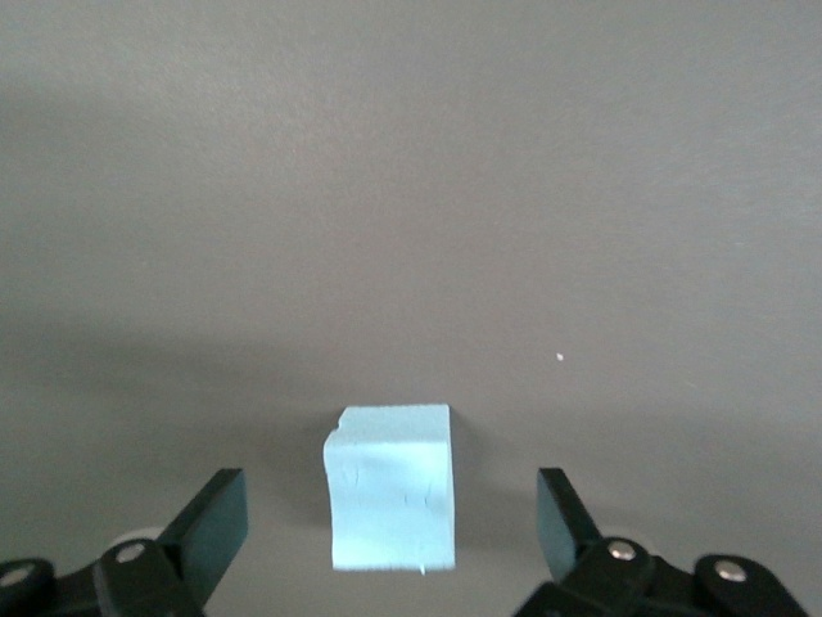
(1) how wide the blue block at [392, 489] is?
A. 58 millimeters
B. 115 millimeters
Solution: A
(2) How long is the blue block at [392, 489] physically?
A. 83 millimeters
B. 39 millimeters
C. 57 millimeters
Solution: A
(3) How far does the blue block at [392, 489] lie from the point of view of this shot?
A. 120 millimeters
B. 448 millimeters
C. 232 millimeters
D. 864 millimeters
Solution: C
